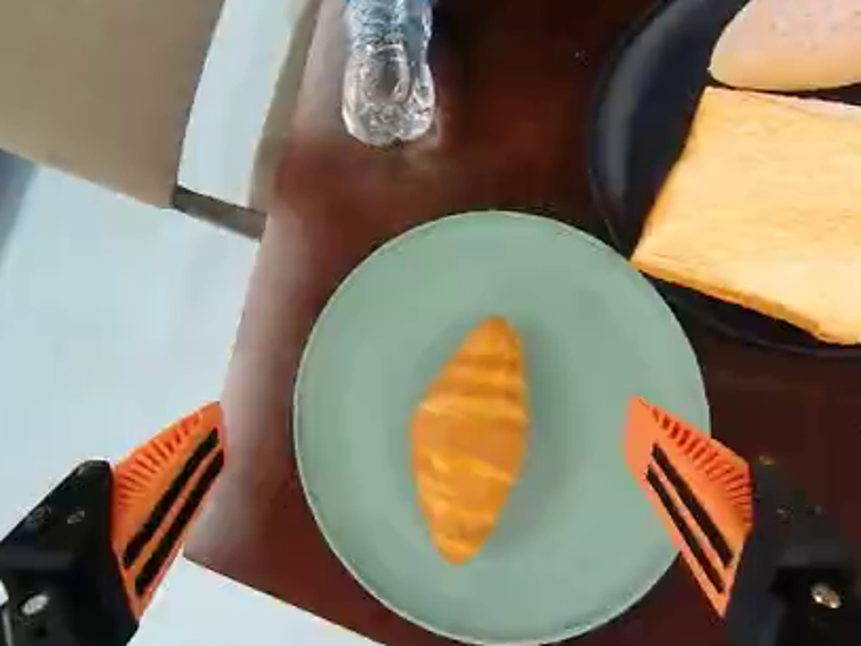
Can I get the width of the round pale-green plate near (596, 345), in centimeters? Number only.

25.6

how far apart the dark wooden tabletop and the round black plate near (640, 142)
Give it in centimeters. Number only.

9.5

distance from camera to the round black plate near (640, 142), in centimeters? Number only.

32.4

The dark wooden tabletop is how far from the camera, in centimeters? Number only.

36.5

